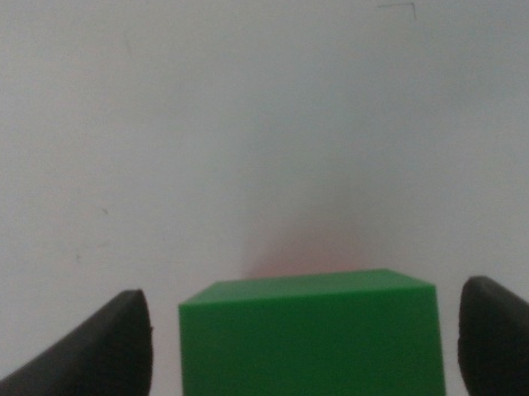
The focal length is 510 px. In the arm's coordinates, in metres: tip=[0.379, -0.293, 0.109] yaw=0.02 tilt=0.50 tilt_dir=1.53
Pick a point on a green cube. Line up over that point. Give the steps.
Green cube: at (331, 334)
Going straight down, the gripper lands at: (316, 318)
Error right in the picture ≈ 0.002 m
Error up in the picture ≈ -0.002 m
Picture right, in the arm's axes = (cos(yaw), sin(yaw)) = (cos(0.02), sin(0.02)) = (1.000, 0.020)
Picture up, in the arm's axes = (-sin(yaw), cos(yaw)) = (-0.020, 1.000)
Move = error right × picture right + error up × picture up = 0.002 × (1.000, 0.020) + (-0.002) × (-0.020, 1.000) = (0.002, -0.002) m
Target = tip + move = (0.379, -0.293) + (0.002, -0.002) = (0.381, -0.295) m
Length of the move = √(0.002² + (-0.002)²) = 0.003 m
Already lined up (within 0.02 m)? 0.003 < 0.02, so yes
